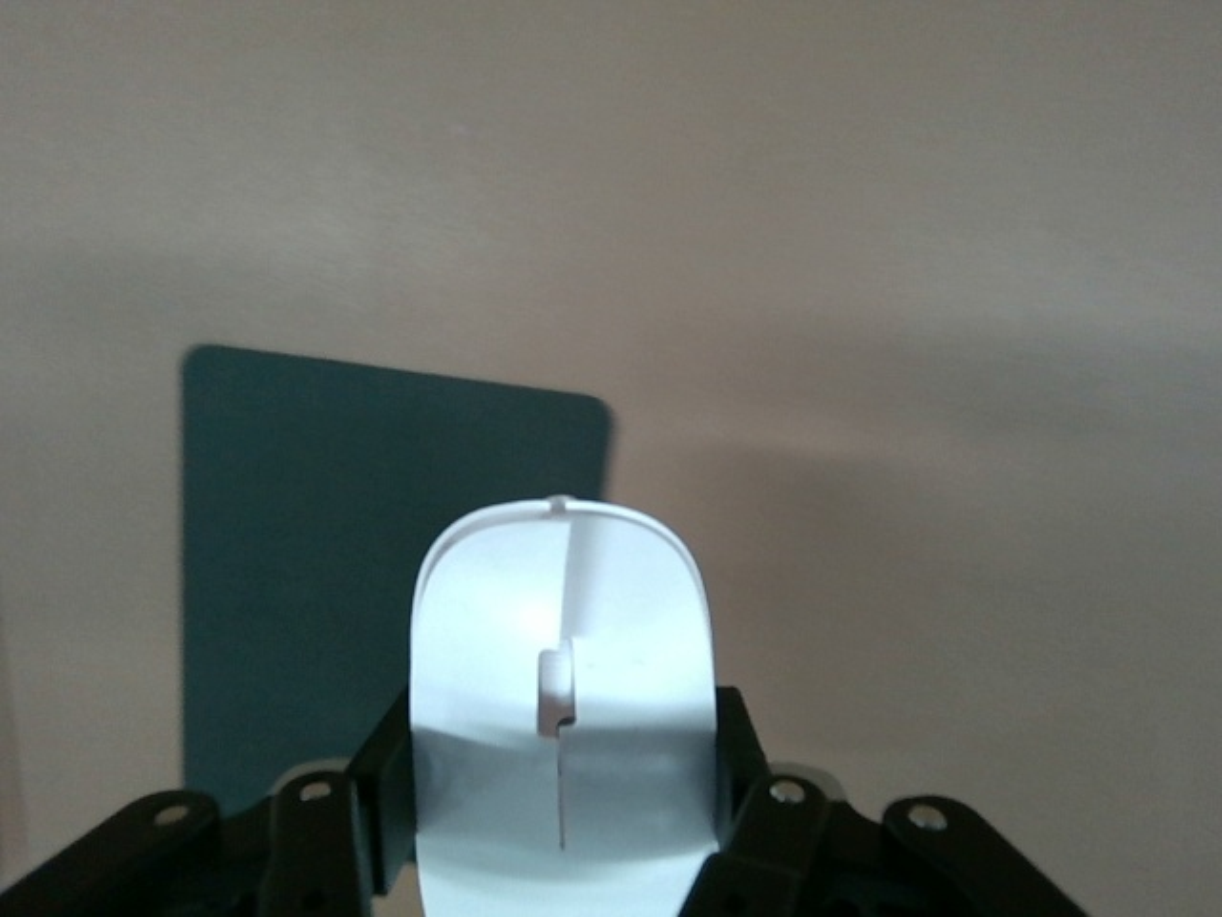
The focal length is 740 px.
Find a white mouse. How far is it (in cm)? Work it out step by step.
Position in the image: (562, 705)
Opposite edges: (409, 706), (715, 706)
Apparent span = 715 − 409 = 306 px
Actual span ≈ 5.5 cm
Distance from the camera = focal length × actual span / apparent span = 740 × 5.5 / 306 = 13.3 cm
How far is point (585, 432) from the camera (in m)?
0.270
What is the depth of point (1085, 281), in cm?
25.0
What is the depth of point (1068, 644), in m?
0.277
